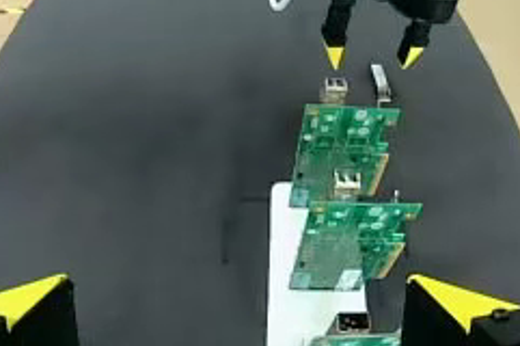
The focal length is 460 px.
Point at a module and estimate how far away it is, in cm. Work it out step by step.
Location: (344, 139)
Endpoints: (296, 154), (386, 160)
Size in pixels = √((386 − 296)² + (160 − 154)²) = 90 px
True size ≈ 6.8 cm
Depth = focal length × true size / size in pixels = 460 × 6.8 / 90 = 34.8 cm
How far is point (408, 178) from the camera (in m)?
0.441
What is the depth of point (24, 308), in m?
0.084
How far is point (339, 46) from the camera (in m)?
0.477
